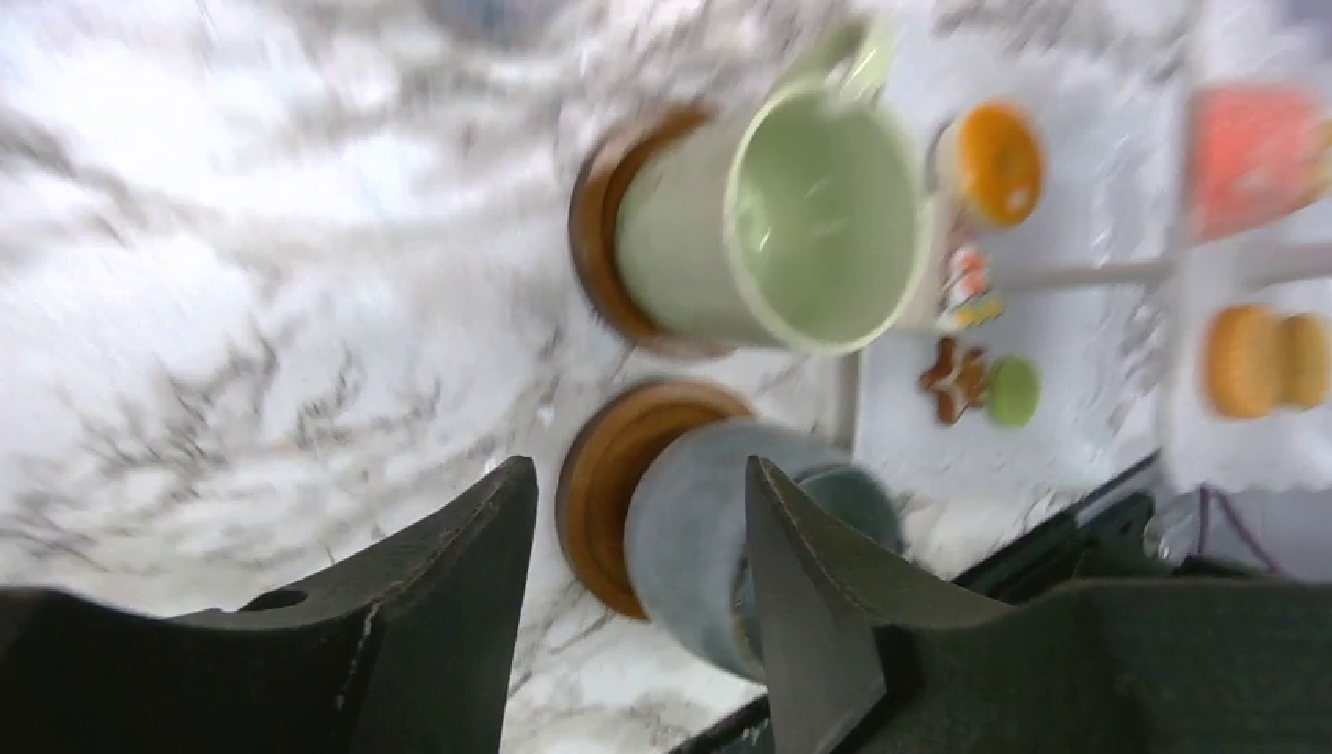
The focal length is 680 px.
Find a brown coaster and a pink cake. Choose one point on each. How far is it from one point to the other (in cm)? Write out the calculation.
Brown coaster: pixel (597, 237), depth ≈ 27.1 cm
Pink cake: pixel (1255, 150), depth ≈ 22.2 cm
Offset in the image plane ≈ 22.3 cm
Depth offset = 27.1 - 22.2 = 4.9 cm
Straight-line distance = √(offset in the image plane² + depth offset²) = √(22.3² + 4.9²) = 22.8 cm
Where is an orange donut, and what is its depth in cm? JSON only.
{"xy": [998, 156], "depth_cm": 35.7}
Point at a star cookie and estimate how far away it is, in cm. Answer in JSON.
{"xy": [951, 377], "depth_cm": 38.0}
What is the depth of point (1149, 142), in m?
0.479
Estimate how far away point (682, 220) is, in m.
0.222
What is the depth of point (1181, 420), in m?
0.252
